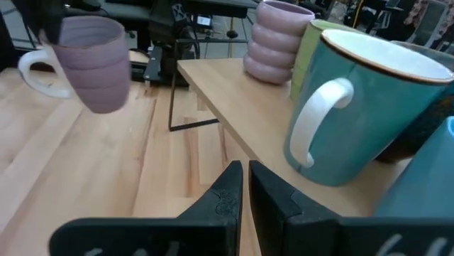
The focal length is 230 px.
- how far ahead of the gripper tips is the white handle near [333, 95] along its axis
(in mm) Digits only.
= 51
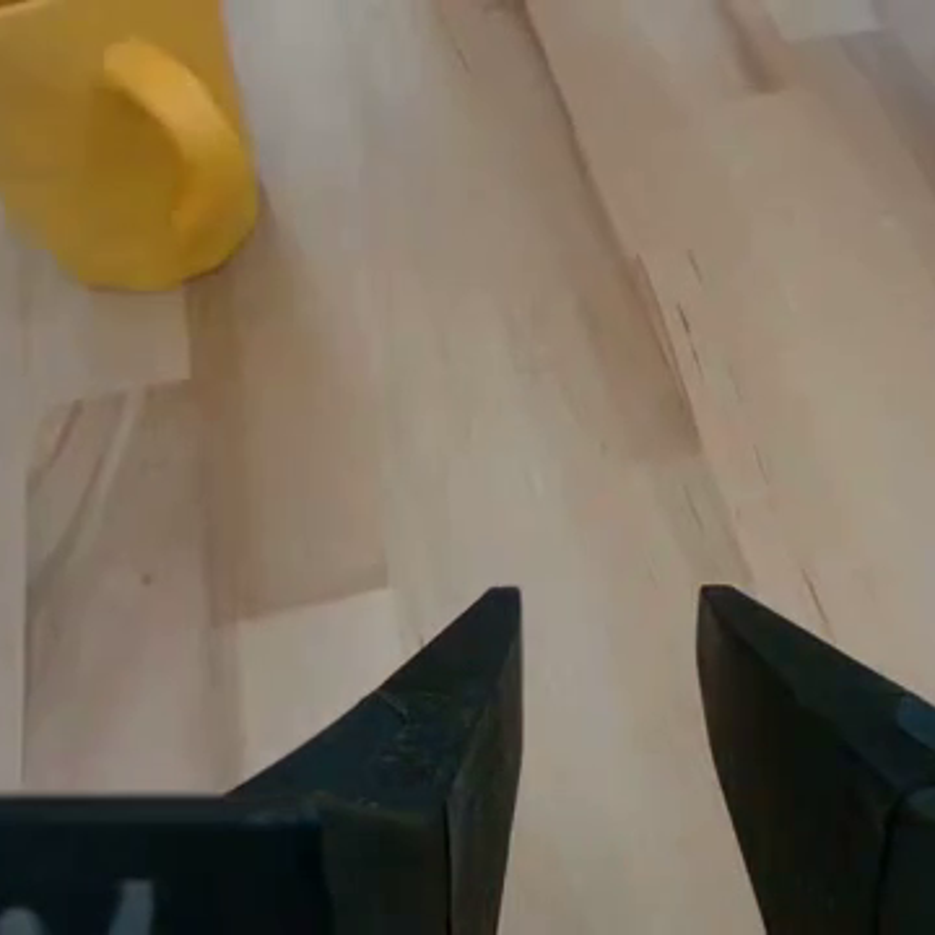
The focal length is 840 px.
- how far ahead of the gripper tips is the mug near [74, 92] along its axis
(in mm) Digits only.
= 120
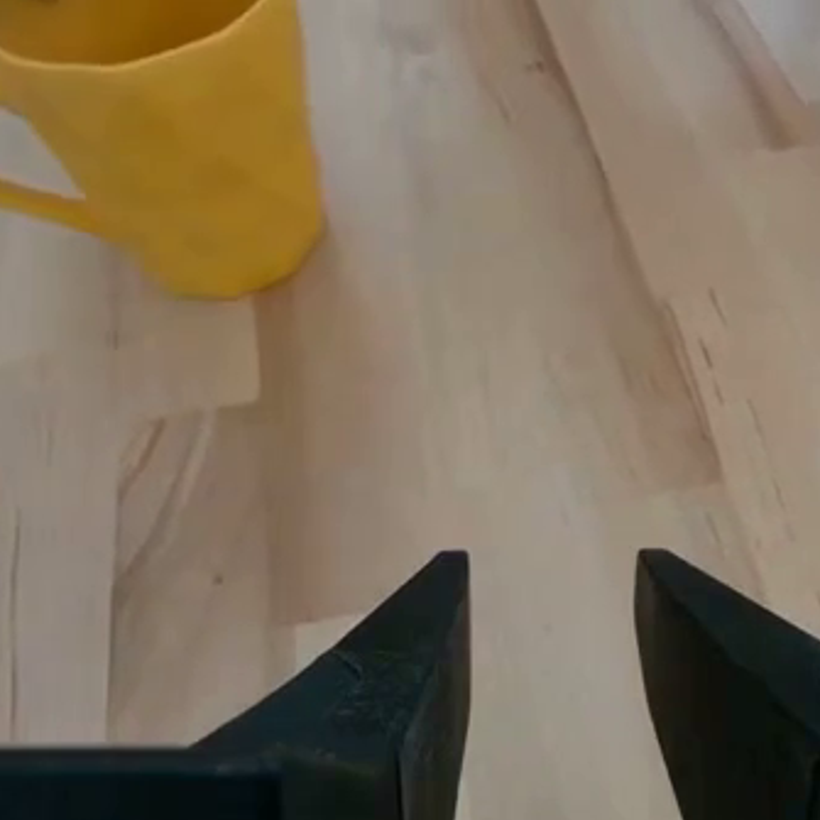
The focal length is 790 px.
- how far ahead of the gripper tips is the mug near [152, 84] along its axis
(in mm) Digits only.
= 126
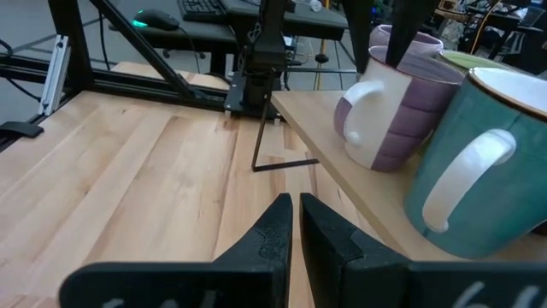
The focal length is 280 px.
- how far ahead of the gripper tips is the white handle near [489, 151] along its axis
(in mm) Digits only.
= 43
